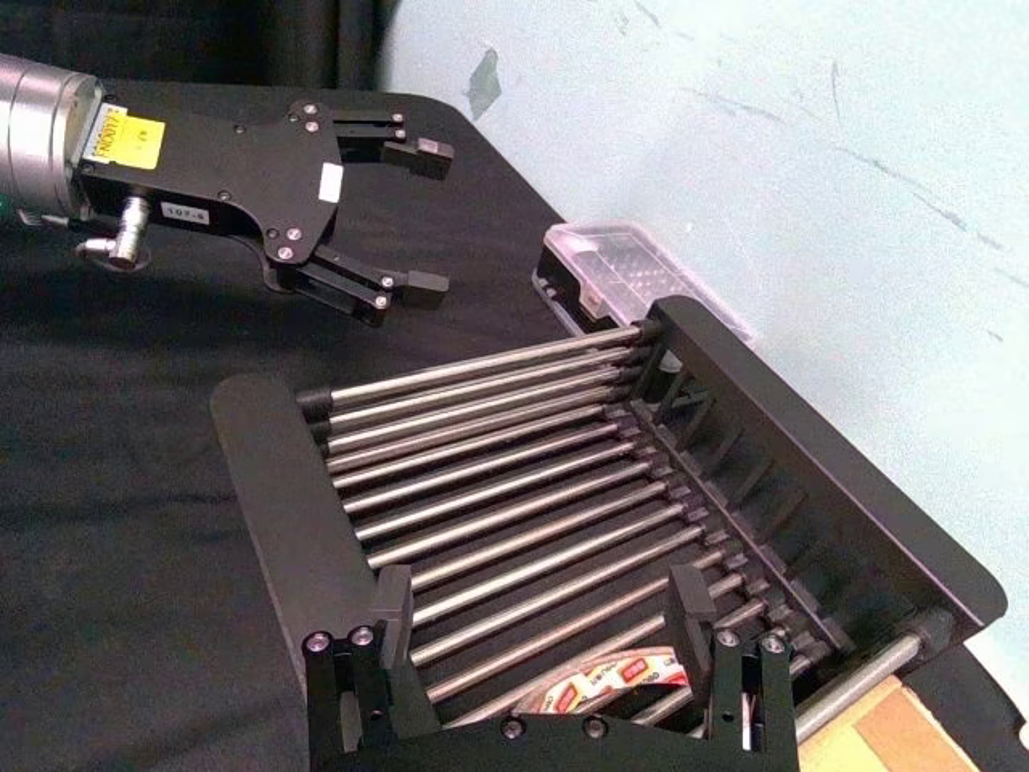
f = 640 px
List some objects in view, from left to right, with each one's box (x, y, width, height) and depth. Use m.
1. black metal dish rack: [212, 298, 794, 440]; 0.331 m
2. clear plastic box: [543, 222, 209, 122]; 0.467 m

